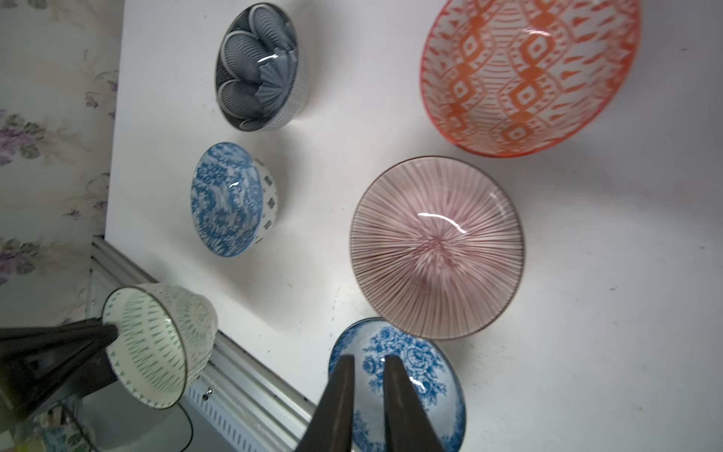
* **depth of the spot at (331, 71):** 10.7 inches
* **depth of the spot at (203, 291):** 14.9 inches
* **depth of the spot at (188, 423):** 16.2 inches
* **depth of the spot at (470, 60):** 8.0 inches
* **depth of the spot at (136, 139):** 17.3 inches
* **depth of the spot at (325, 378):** 11.7 inches
